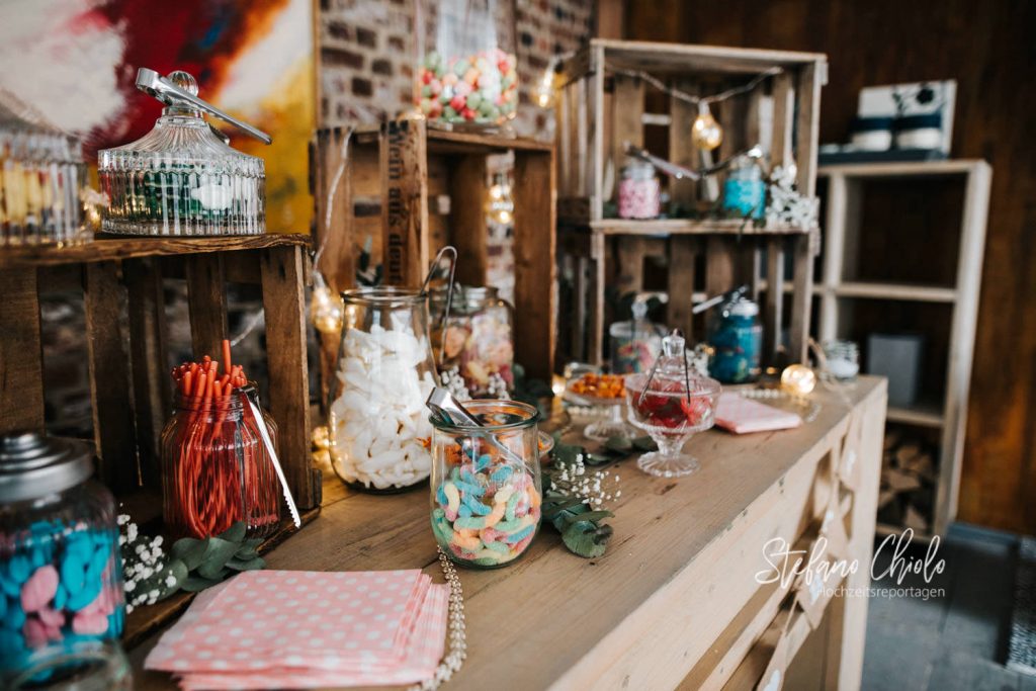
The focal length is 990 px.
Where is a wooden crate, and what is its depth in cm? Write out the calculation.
Location: (681, 242)
Endpoints: (665, 46), (765, 353)
Size in pixels = √((765 − 665)² + (353 − 46)²) = 323 px
True size ≈ 49.6 cm
Distance = focal length × true size ÷ size in pixels = 990 × 49.6 ÷ 323 = 152.0 cm
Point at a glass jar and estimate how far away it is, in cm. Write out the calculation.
Location: (382, 391)
Endpoints: (378, 490), (386, 287)
Size in pixels = √((386 − 378)² + (490 − 287)²) = 203 px
True size ≈ 21.2 cm
Distance = focal length × true size ÷ size in pixels = 990 × 21.2 ÷ 203 = 103.4 cm
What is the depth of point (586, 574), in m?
0.891
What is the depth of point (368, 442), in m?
1.028
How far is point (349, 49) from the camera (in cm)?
174.0
